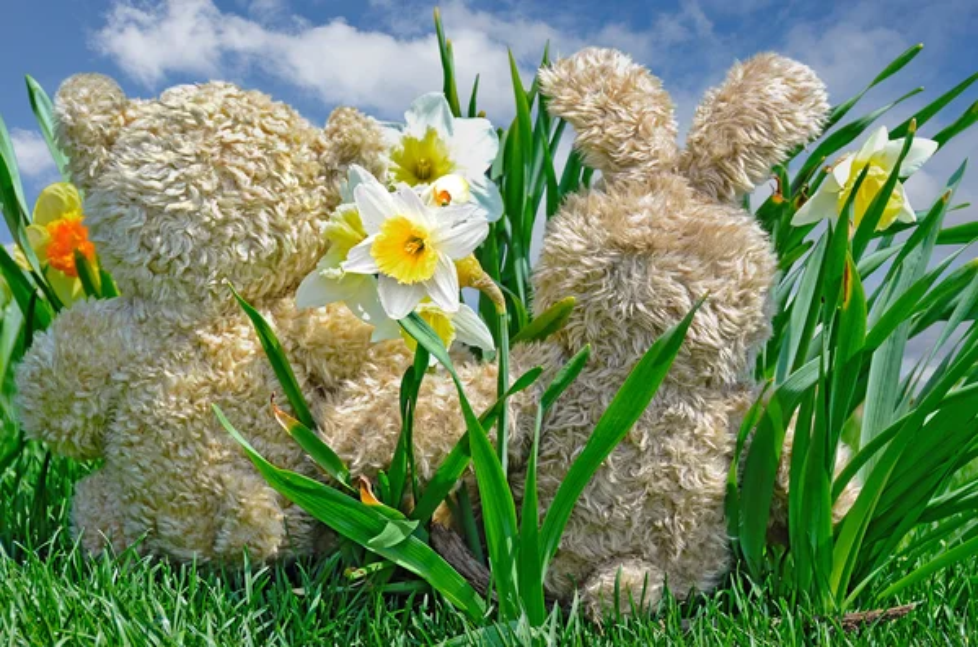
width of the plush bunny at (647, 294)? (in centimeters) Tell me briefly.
Something like 12.8 centimeters.
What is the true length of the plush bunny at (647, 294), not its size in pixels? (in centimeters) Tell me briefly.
It measures roughly 31.4 centimeters.
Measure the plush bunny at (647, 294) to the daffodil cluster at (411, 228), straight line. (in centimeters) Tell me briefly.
14.7 centimeters or so.
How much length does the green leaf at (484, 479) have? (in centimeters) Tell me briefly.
Approximately 16.9 centimeters.
